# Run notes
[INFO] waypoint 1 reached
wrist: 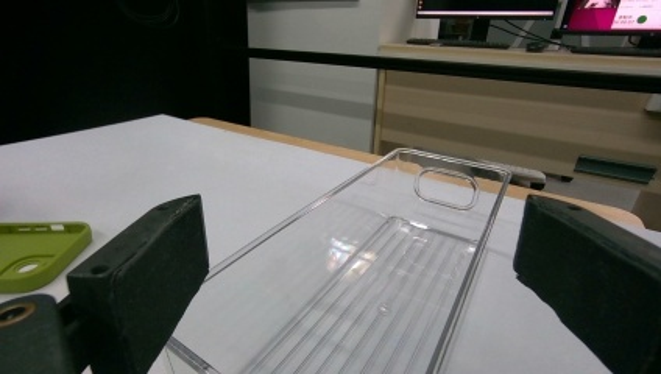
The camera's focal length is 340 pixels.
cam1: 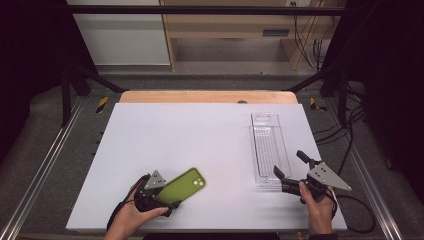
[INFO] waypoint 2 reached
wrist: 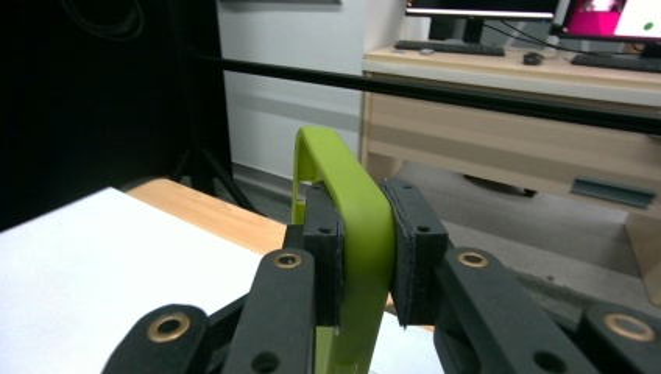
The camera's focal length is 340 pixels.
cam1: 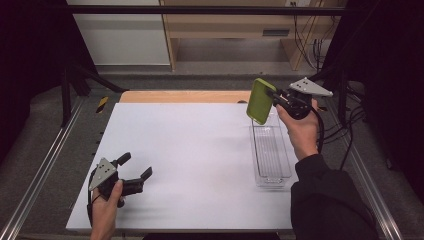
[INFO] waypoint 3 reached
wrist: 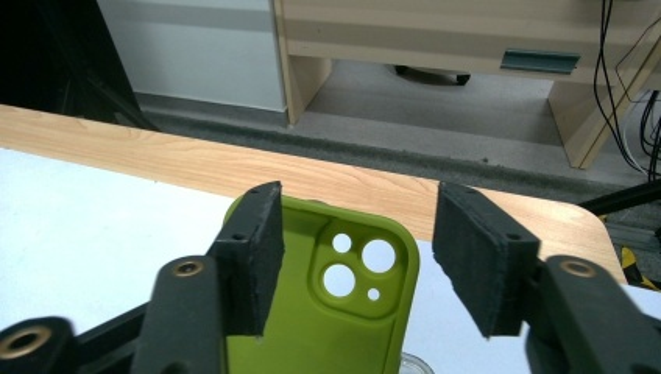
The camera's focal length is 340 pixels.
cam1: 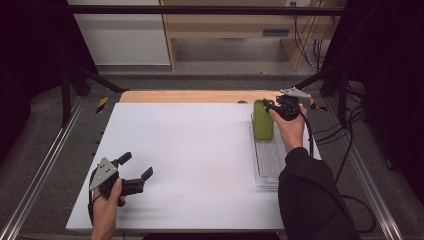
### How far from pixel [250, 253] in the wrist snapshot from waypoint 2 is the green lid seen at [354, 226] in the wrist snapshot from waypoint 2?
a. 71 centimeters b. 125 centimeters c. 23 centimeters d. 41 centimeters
d

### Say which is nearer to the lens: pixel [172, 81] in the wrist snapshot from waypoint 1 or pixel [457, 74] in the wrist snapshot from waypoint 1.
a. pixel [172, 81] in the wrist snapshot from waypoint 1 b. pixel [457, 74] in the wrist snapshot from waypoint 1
b

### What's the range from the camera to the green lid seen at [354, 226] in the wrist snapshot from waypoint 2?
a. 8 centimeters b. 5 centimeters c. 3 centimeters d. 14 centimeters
a

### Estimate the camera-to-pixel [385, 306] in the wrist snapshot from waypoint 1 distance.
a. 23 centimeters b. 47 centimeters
a

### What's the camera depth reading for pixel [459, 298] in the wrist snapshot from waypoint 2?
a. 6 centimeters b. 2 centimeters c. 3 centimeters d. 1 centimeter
a

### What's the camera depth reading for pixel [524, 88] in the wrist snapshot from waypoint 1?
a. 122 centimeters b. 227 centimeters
a

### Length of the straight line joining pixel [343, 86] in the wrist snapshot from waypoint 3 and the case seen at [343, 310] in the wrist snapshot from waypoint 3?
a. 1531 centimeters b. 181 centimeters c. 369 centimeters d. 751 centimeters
b

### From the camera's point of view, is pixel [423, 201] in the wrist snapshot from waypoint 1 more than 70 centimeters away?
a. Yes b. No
b

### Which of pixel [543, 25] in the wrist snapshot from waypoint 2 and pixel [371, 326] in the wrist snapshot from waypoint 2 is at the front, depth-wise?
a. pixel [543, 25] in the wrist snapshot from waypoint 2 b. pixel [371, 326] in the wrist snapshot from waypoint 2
b

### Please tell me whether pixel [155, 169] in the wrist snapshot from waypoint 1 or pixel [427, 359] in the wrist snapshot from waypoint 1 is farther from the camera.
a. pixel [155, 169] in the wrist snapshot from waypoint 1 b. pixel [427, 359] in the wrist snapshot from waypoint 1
a

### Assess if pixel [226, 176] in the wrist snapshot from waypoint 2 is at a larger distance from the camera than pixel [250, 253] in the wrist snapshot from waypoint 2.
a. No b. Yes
b

